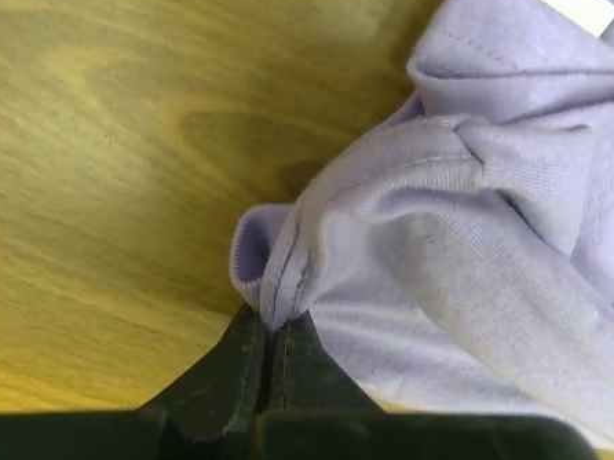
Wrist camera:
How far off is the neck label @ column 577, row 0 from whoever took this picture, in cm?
Approx. 12.3cm
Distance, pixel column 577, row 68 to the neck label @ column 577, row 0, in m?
Approx. 0.015m
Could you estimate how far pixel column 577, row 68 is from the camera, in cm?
Approx. 12.9cm
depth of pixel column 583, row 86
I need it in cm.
Approx. 13.1cm
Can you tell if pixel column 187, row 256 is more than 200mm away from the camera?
No
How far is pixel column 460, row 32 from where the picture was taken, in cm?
Approx. 12.1cm
